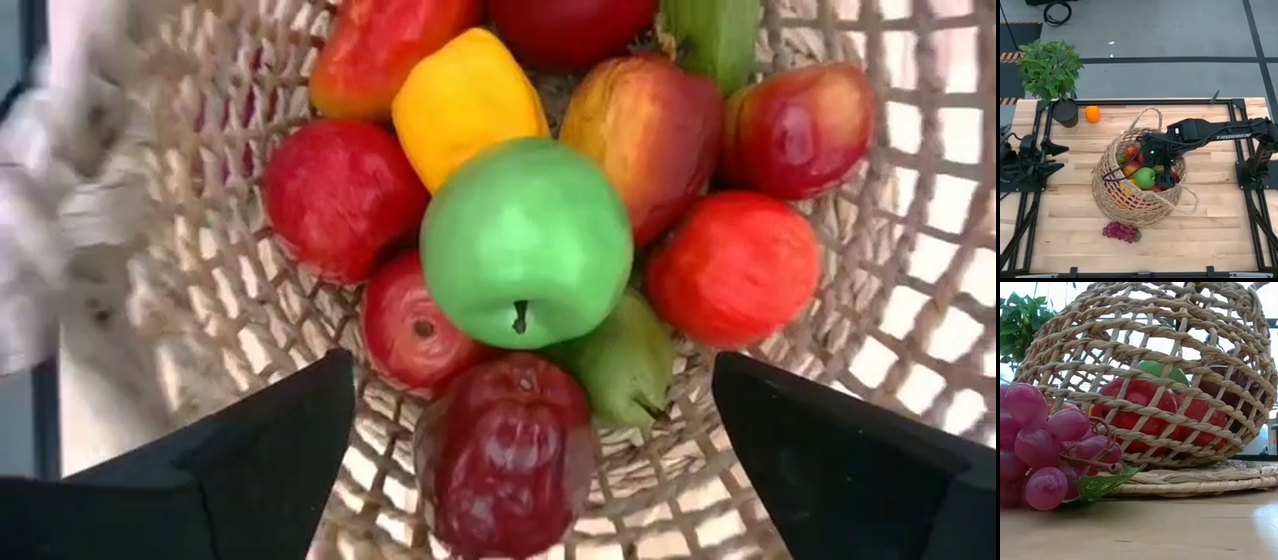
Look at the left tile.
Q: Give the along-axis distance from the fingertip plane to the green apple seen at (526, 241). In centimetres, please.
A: About 7.2 centimetres.
